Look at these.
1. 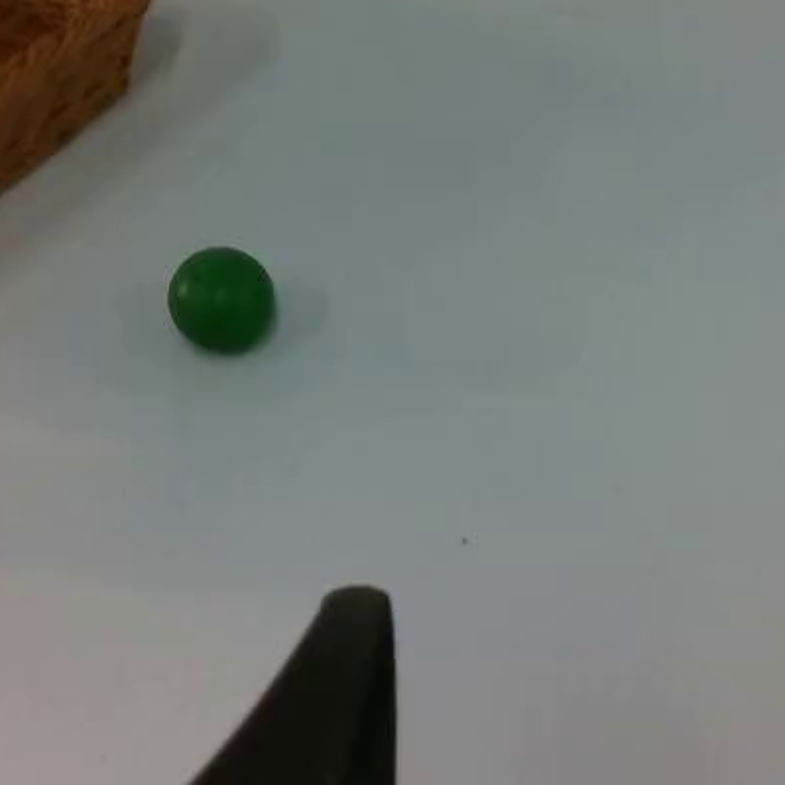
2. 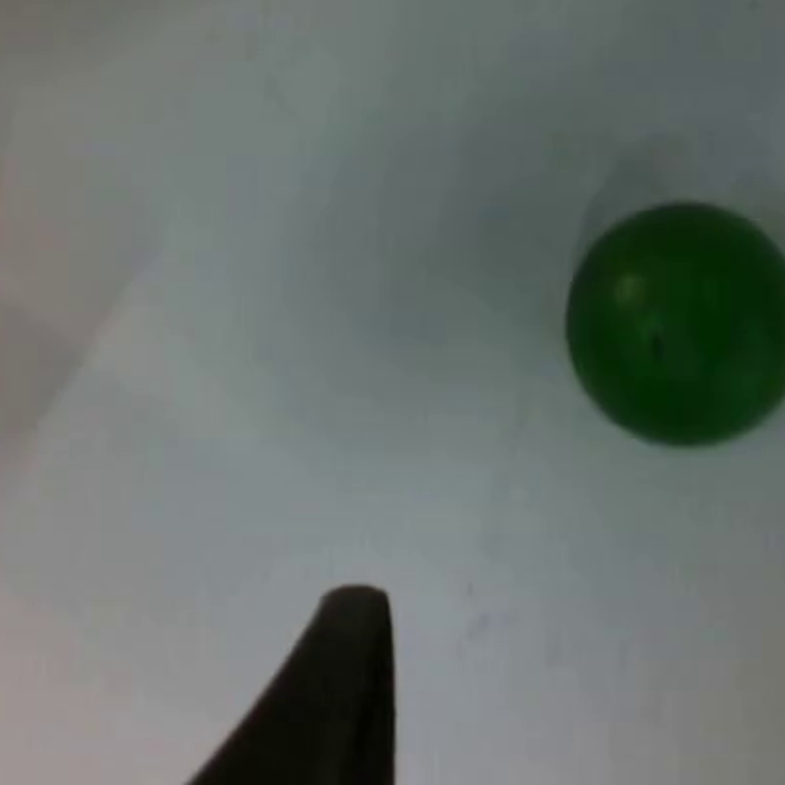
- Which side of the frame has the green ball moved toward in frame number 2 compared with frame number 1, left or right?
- Right
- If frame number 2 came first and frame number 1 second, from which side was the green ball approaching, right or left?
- Right
